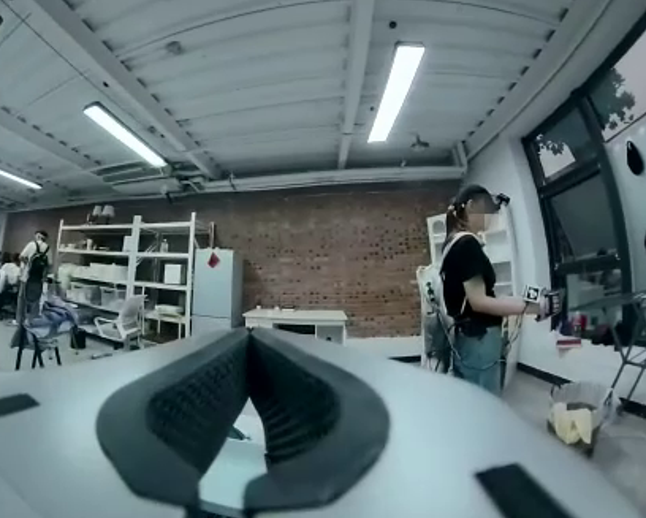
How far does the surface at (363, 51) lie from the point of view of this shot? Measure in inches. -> 54.4 in
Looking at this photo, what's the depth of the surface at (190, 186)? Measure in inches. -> 129.8 in
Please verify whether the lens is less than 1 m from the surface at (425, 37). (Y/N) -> N
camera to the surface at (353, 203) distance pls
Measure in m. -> 3.592 m
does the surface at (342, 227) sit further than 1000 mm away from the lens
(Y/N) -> Y
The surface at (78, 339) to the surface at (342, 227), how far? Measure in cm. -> 423.6 cm
